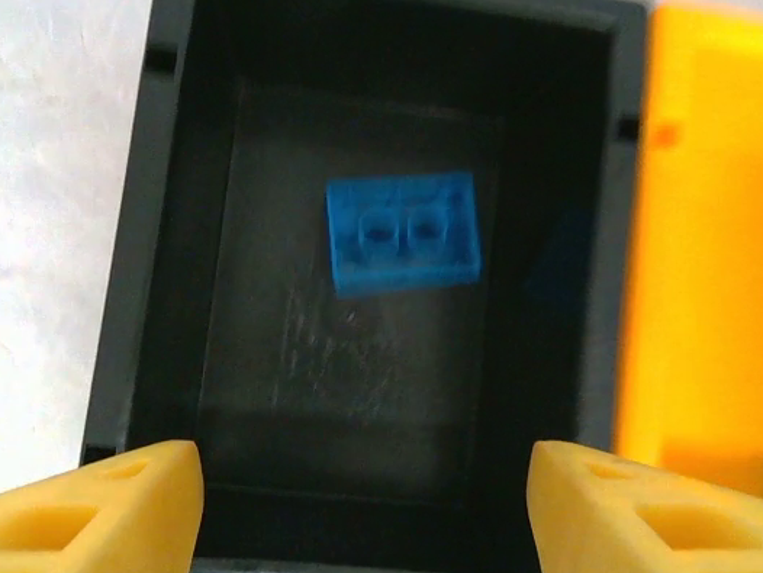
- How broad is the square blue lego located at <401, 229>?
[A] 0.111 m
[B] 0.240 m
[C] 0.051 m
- [C] 0.051 m
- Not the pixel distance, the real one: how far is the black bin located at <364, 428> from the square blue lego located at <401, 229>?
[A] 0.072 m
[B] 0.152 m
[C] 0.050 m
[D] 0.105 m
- [A] 0.072 m
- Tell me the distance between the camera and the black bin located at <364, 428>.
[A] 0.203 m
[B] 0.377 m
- [A] 0.203 m
